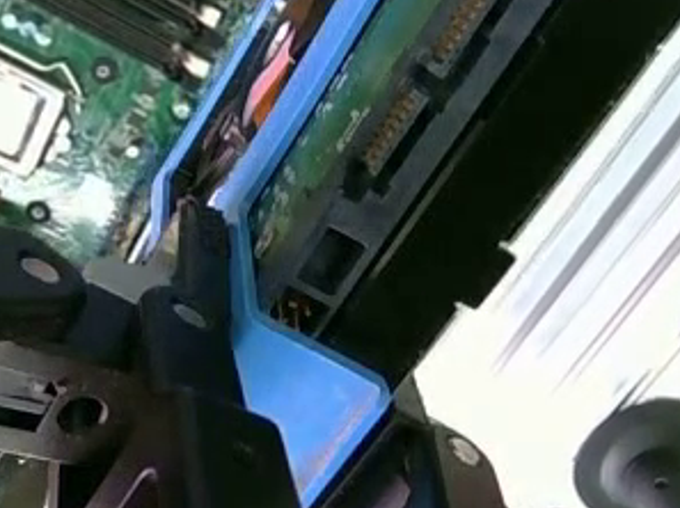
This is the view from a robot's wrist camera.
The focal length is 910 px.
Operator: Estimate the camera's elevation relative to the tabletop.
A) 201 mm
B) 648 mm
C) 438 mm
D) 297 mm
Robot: C
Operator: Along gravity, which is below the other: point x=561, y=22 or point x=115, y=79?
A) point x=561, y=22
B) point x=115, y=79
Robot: B
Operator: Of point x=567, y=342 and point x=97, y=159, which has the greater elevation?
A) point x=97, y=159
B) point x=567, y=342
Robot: A
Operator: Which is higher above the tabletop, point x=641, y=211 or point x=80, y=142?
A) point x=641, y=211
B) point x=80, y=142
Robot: B
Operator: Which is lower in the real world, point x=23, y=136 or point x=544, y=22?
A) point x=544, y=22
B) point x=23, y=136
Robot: B
